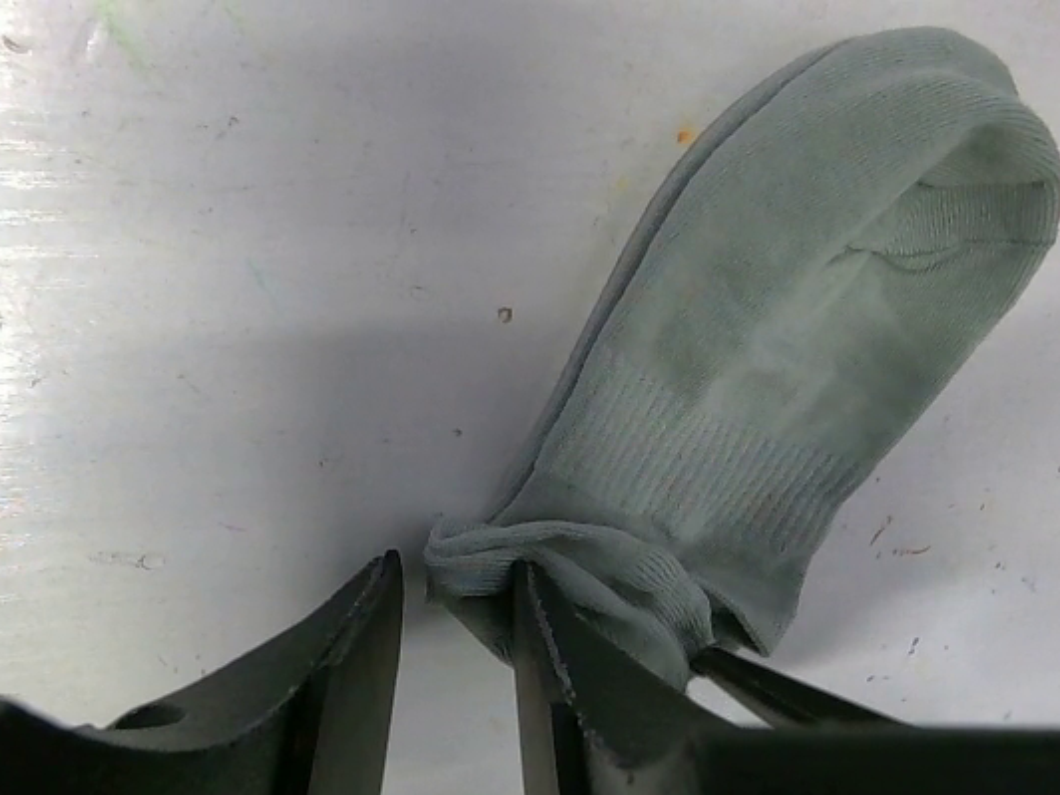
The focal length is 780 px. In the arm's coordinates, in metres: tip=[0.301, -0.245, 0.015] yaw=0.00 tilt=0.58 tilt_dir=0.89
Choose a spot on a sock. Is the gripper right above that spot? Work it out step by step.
Sock: pixel (843, 234)
Going straight down, the gripper lands at: (454, 575)
Gap right in the image ~ 0.071 m
Gap up in the image ~ 0.061 m
Image right, in the arm's axes = (cos(yaw), sin(yaw)) = (cos(0.00), sin(0.00)) = (1.000, 0.000)
Image up, in the arm's axes = (-sin(yaw), cos(yaw)) = (0.000, 1.000)
Move = gap right * image right + gap up * image up = 0.071 * (1.000, 0.000) + 0.061 * (0.000, 1.000) = (0.071, 0.061) m
New position = tip + move = (0.301, -0.245) + (0.071, 0.061) = (0.372, -0.184) m
Length of the move = sqrt(0.071**2 + 0.061**2) = 0.094 m
Lined up (within 0.02 m)? 0.094 >= 0.02, so no
